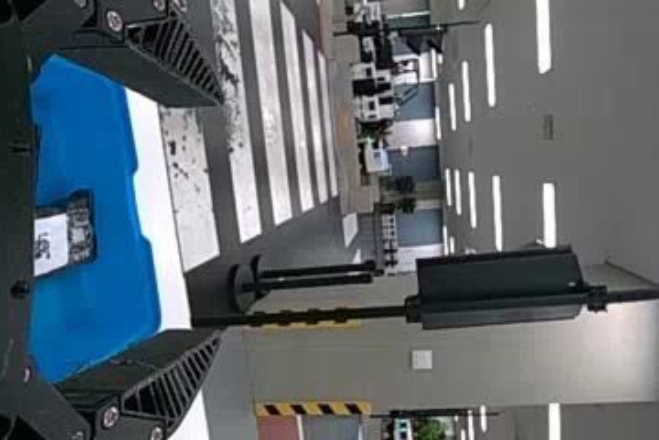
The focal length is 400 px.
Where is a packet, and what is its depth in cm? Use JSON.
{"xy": [64, 235], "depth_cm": 39.8}
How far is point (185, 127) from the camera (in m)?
2.113
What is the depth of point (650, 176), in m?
2.517
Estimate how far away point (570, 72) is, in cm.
360.9
